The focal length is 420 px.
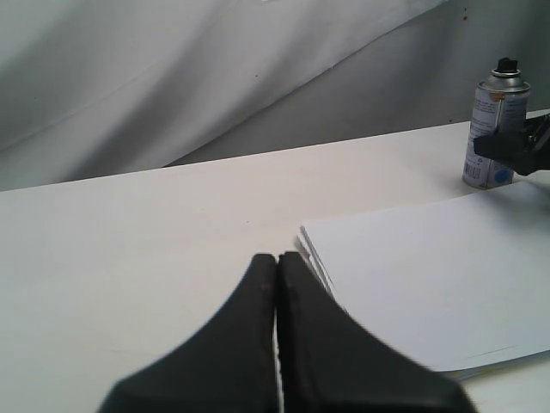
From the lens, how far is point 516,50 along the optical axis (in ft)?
3.564

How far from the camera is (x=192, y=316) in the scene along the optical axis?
392mm

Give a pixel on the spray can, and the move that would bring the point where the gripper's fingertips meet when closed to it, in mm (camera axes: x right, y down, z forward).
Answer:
(492, 130), offset (262, -100, 393)

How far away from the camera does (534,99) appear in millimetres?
1175

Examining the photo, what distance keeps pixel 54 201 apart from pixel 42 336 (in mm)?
283

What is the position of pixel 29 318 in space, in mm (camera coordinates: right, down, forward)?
(-232, 125, 407)

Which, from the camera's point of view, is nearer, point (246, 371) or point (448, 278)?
point (246, 371)

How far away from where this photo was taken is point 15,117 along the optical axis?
83.3cm

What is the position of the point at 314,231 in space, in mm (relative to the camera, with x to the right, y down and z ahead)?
(48, 52, 492)

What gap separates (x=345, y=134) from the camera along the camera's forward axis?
1090 mm

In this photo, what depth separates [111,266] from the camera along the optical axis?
1.542 feet

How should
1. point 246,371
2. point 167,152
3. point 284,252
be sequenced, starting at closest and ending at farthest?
1. point 246,371
2. point 284,252
3. point 167,152

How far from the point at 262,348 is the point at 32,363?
373mm

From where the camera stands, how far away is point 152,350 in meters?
0.361

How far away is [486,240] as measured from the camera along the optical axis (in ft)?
1.495

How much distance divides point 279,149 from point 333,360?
1001 mm

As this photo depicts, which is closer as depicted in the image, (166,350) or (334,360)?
(334,360)

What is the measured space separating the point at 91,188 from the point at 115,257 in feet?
0.687
